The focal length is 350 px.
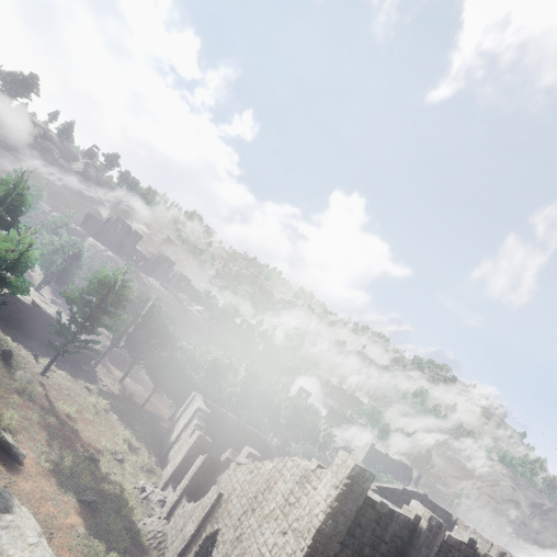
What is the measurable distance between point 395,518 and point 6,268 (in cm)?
2620

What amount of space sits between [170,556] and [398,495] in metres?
16.7

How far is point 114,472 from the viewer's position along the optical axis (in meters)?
26.8

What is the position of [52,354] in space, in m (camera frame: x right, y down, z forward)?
(-23.84, 8.33, 37.90)

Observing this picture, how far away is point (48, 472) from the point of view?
2173cm

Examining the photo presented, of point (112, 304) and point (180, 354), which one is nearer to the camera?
point (112, 304)

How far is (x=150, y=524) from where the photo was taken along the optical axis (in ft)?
78.1

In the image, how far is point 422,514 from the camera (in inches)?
595

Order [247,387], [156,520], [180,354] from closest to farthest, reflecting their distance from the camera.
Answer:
1. [156,520]
2. [180,354]
3. [247,387]

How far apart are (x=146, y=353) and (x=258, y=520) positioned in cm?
3412

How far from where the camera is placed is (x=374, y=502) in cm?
1440

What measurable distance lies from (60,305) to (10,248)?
45278mm

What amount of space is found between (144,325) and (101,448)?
21518 millimetres

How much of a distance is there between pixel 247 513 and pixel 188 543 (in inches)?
220

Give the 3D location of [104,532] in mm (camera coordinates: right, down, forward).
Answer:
(-10439, 15418, 20698)

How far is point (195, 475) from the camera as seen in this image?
25.8m

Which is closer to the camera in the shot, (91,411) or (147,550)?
(147,550)

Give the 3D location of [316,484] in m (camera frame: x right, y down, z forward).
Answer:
(1.73, 9.40, 15.22)

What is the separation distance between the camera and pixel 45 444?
2359cm

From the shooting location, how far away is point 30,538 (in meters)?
14.3

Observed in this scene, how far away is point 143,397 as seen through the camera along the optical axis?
52.4 metres

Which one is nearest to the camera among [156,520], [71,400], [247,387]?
[156,520]

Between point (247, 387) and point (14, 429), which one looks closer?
point (14, 429)
